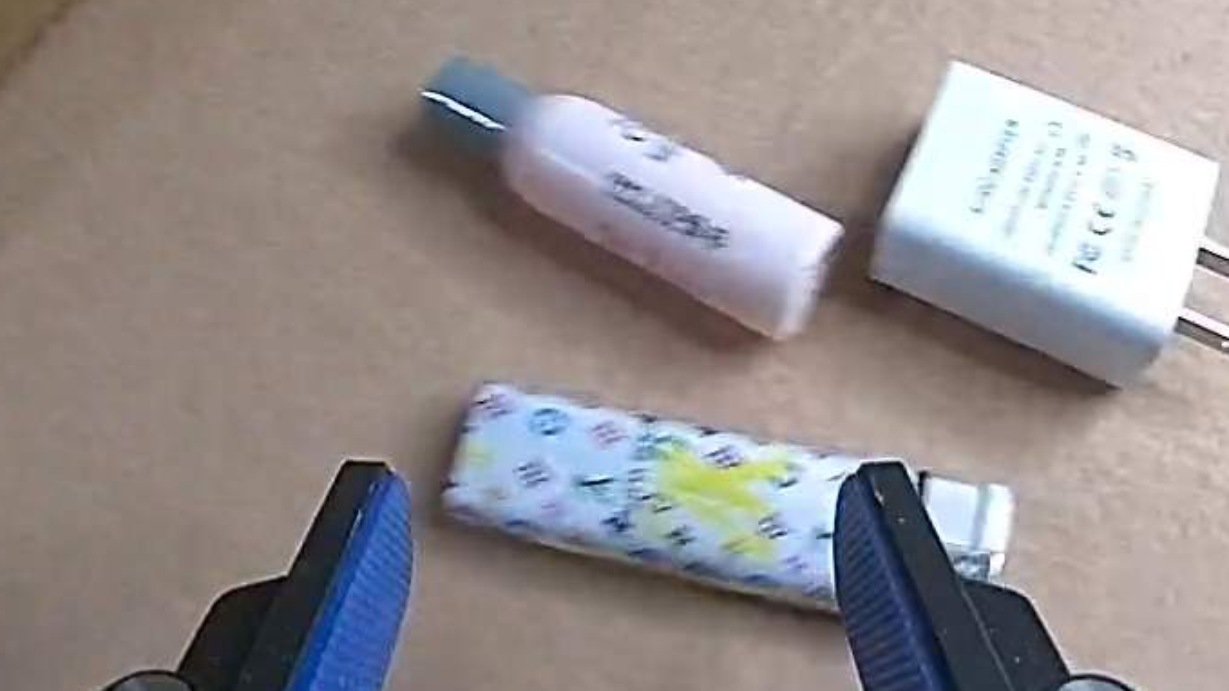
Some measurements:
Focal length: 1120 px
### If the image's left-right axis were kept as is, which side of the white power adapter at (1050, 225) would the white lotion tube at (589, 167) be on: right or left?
left

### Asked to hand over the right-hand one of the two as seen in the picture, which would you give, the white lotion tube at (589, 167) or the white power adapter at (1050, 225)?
the white power adapter

